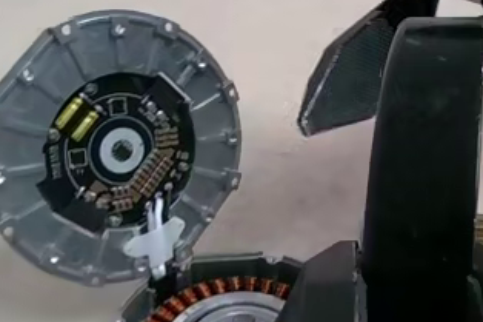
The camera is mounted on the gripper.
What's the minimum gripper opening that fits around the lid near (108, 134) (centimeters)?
That'd be about 8.6 centimeters.
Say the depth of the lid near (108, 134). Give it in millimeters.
Its depth is about 197 millimeters.
